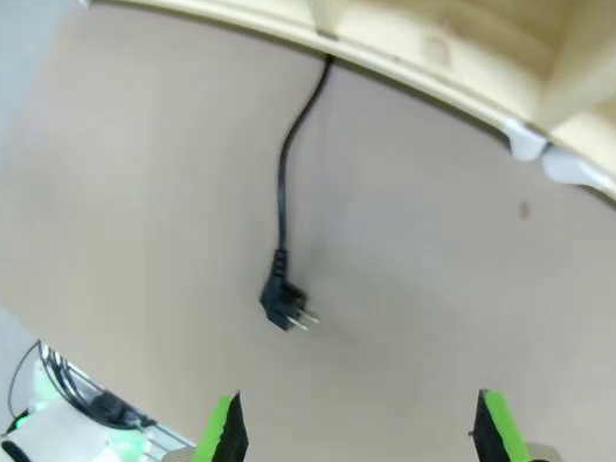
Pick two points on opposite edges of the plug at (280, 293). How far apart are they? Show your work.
True size ≈ 3.4 cm
Edge pixels: (260, 303), (295, 287)
Size in the image = √((295 - 260)² + (303 - 287)²) = 38 px
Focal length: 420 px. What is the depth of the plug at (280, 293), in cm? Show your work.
Distance from the camera = focal length · true size / size in the image = 420 · 3.4 / 38 = 37.6 cm
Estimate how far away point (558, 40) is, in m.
0.287
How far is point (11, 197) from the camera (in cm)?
39.4
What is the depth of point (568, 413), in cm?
38.0
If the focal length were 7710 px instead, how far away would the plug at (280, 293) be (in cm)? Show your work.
Distance from the camera = focal length · true size / size in the image = 7710 · 3.4 / 38 = 689.8 cm
